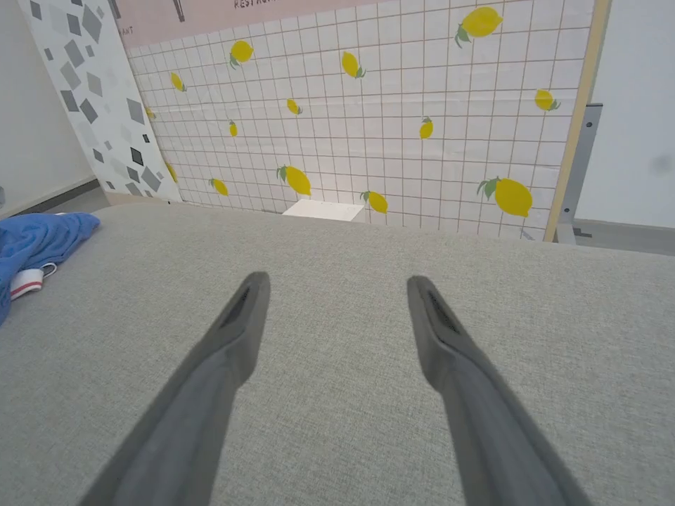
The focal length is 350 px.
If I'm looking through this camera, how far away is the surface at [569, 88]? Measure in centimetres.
65.1 cm
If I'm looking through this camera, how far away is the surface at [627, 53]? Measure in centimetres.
72.3 cm
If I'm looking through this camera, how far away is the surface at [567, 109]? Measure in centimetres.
66.9 cm
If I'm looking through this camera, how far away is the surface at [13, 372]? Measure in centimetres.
28.0 cm
